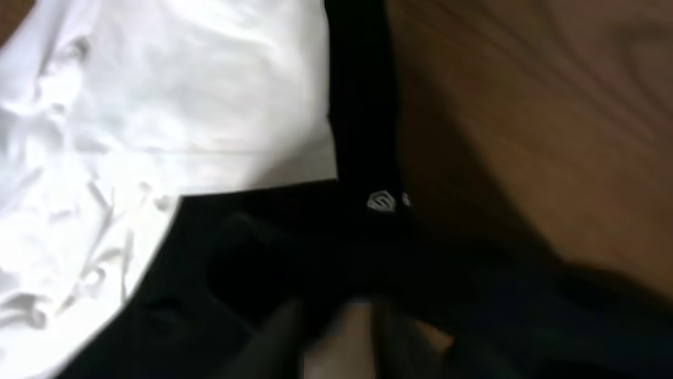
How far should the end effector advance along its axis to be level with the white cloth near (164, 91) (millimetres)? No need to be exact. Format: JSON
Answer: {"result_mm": 145}
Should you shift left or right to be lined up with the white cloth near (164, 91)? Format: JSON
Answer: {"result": "left"}
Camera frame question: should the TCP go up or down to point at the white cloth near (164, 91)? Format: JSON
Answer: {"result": "up"}
